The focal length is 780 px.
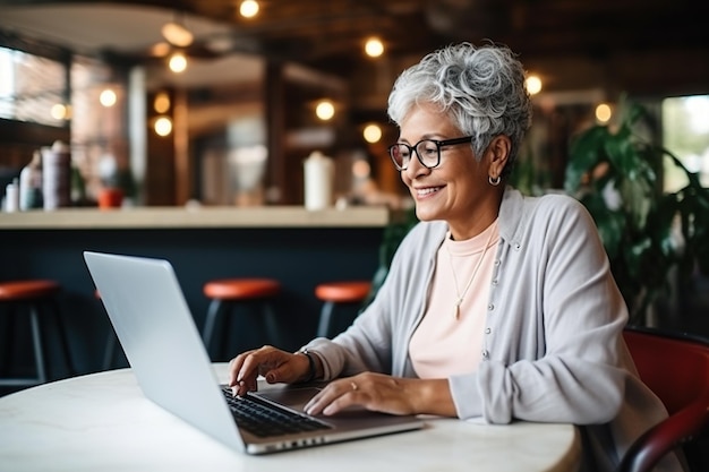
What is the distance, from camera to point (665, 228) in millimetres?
2562

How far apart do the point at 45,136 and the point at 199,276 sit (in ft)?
3.98

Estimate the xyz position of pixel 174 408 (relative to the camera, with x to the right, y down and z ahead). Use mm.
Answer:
(-268, 257, 1171)

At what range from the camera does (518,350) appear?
1367 mm

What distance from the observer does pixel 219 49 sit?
27.1 ft

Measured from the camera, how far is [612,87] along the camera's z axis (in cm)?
846

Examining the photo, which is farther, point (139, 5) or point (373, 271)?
point (139, 5)

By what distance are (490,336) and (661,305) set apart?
3.26 metres

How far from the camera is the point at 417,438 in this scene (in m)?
1.06

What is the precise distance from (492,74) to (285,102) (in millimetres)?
8298

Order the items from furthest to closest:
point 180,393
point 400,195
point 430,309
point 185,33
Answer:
point 400,195
point 185,33
point 430,309
point 180,393

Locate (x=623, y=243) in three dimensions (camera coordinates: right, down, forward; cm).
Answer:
(89, 3, 258)

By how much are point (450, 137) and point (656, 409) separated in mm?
587

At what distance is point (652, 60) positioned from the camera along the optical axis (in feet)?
27.5

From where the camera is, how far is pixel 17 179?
13.0 ft

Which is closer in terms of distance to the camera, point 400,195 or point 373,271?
point 373,271

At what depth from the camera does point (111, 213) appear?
366cm

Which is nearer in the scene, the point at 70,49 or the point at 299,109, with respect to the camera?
the point at 70,49

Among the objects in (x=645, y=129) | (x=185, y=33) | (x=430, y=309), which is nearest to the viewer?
(x=430, y=309)

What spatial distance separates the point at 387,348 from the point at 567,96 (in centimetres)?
757

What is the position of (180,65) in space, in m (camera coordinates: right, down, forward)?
(-1.42, -1.40, 6.39)

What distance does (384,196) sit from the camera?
362 inches

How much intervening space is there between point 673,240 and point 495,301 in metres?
1.45
